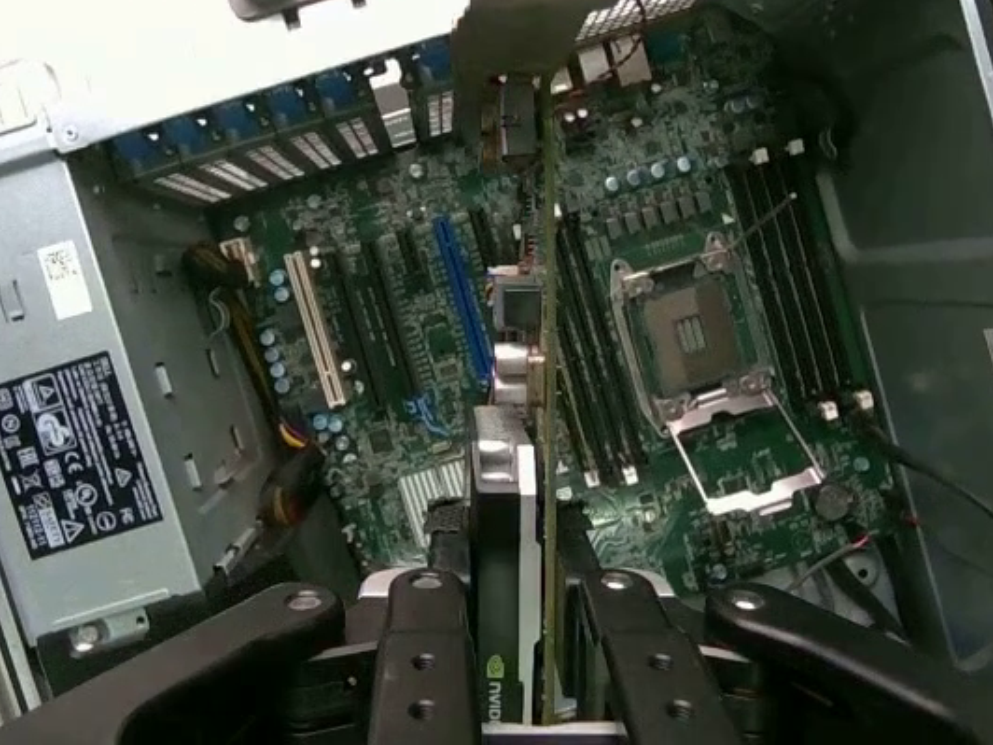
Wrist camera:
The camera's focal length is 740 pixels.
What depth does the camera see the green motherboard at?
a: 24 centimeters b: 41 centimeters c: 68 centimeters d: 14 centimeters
b
